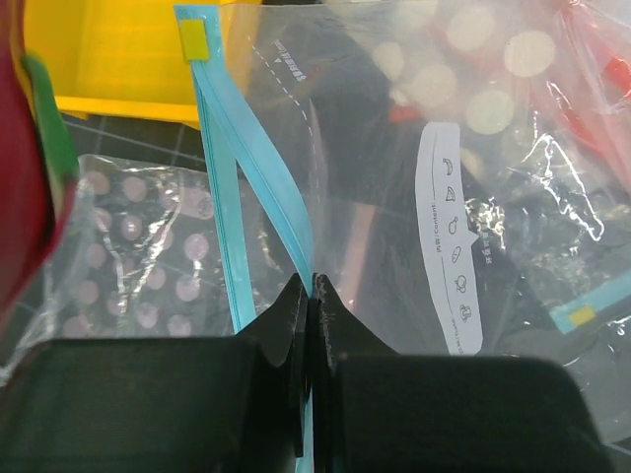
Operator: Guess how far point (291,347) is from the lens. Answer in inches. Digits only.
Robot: 3.0
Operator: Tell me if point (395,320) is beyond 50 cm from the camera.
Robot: nope
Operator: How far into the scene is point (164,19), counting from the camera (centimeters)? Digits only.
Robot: 37.7
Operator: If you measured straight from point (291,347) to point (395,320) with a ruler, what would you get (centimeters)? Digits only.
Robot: 23.6
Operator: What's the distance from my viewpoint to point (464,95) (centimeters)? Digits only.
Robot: 28.4
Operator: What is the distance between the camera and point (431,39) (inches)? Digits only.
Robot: 11.4
